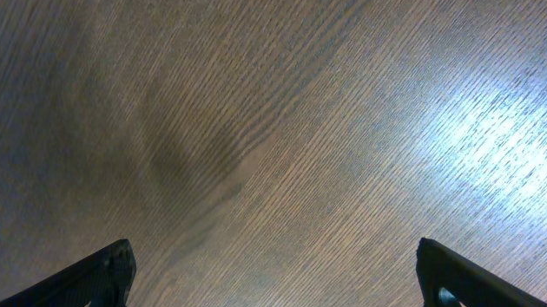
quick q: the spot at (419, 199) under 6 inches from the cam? no
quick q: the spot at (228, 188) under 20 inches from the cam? yes
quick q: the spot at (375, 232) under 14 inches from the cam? yes
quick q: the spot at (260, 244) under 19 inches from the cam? yes
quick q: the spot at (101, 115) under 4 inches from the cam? no
